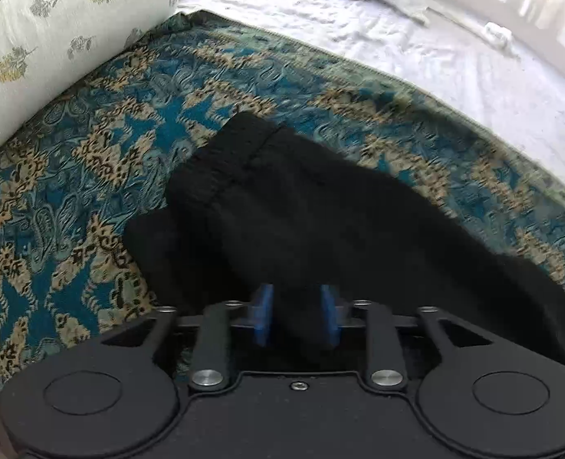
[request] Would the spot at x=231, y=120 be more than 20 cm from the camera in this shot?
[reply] Yes.
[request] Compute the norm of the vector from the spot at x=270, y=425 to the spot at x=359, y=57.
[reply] 54.1 cm.
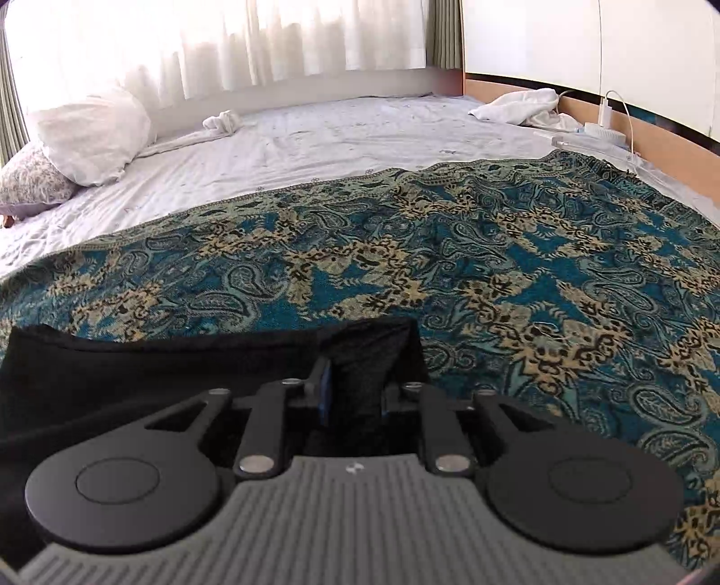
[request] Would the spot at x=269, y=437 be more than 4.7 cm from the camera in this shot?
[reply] Yes.
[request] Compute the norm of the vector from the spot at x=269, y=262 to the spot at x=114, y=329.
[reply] 15.8 cm.
